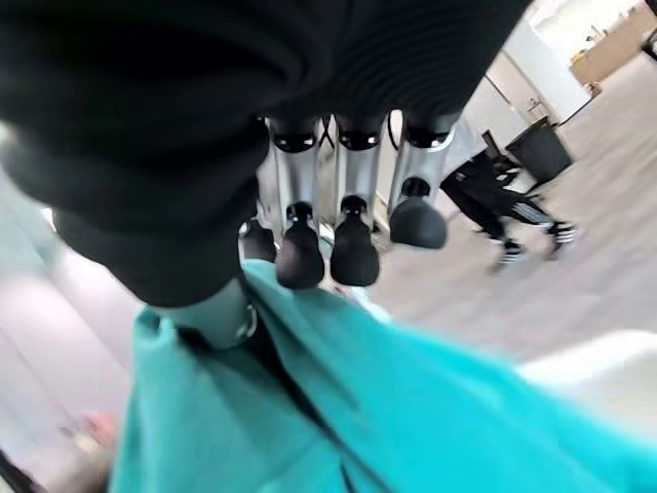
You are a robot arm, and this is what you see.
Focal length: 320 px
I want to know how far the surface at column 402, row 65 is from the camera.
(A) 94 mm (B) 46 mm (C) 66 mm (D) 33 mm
C
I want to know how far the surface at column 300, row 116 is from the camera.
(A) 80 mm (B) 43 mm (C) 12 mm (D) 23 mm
A
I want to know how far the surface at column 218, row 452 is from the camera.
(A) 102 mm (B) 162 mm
A
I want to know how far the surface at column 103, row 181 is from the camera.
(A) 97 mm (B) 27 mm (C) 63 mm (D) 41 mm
C
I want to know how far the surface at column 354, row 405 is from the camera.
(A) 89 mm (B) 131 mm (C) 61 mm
A
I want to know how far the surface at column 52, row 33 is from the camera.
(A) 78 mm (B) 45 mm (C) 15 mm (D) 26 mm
B
